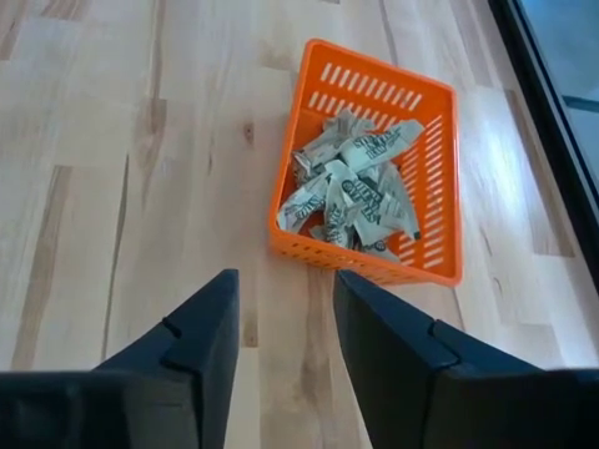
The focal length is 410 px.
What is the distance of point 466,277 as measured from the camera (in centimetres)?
30.6

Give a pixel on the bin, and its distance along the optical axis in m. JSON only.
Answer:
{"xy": [428, 255], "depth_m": 0.259}

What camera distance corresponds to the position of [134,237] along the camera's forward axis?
0.240 m

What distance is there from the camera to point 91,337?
21.1cm

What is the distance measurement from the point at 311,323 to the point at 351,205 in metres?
0.079

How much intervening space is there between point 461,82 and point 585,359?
0.252m

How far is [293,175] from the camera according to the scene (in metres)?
0.283

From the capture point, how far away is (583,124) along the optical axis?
198.8 centimetres

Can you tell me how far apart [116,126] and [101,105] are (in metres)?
0.021

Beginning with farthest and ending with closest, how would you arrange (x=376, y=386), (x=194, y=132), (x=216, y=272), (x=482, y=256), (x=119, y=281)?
(x=482, y=256), (x=194, y=132), (x=216, y=272), (x=119, y=281), (x=376, y=386)

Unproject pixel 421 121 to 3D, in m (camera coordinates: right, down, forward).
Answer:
(0.090, -0.077, 0.315)

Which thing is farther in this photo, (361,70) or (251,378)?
(361,70)

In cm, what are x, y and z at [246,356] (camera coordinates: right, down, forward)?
(-3.1, 7.6, 23.4)

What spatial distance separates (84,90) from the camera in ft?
0.886

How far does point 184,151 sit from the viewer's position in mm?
275

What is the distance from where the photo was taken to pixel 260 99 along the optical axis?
315 mm

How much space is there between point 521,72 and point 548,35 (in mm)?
2261

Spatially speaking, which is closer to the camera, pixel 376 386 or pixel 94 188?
pixel 376 386
